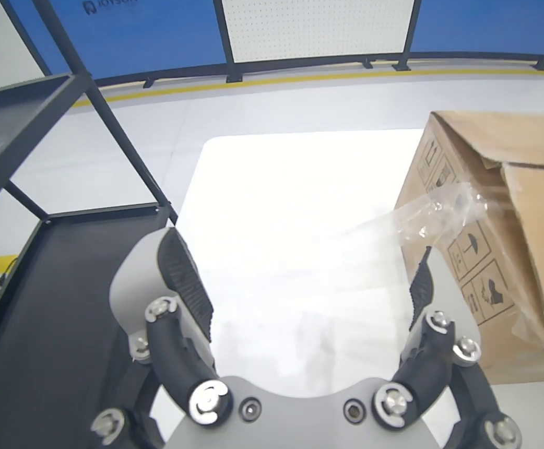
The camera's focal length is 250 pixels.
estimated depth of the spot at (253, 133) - 1.679 m
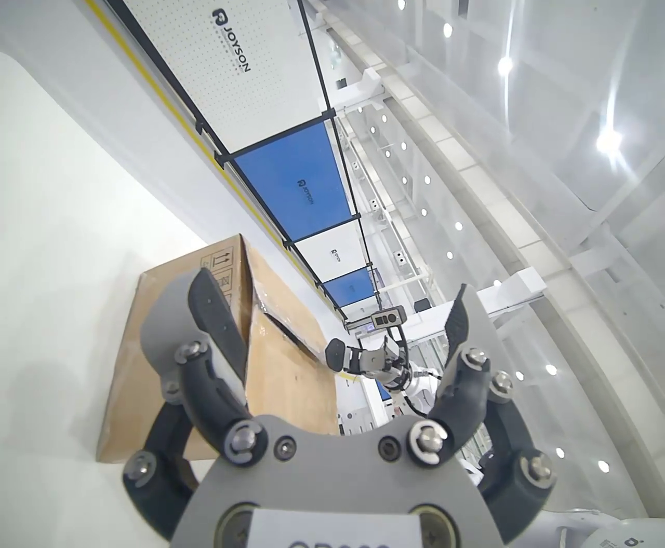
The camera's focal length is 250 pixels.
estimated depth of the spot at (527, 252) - 4.799 m
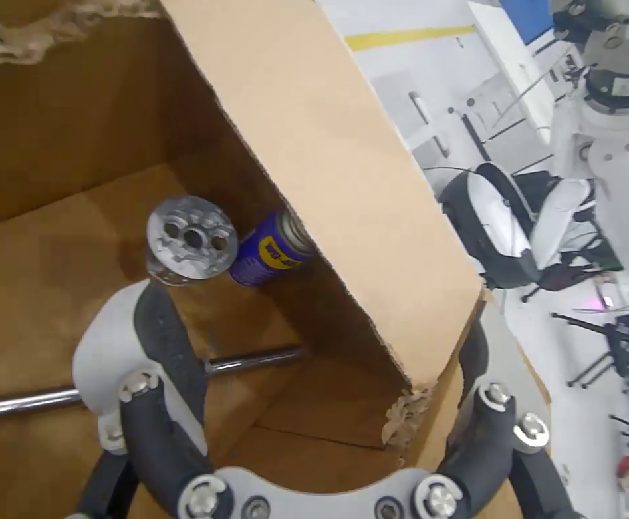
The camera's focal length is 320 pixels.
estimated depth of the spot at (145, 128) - 0.214 m
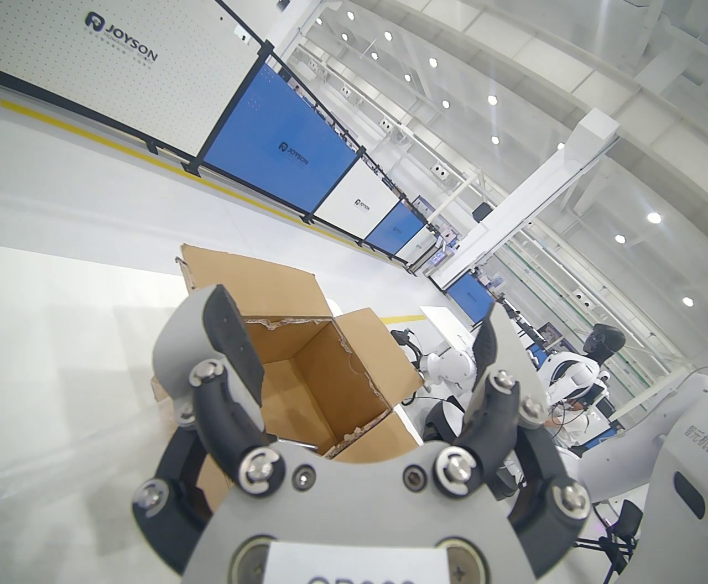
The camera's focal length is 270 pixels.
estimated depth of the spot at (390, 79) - 5.945 m
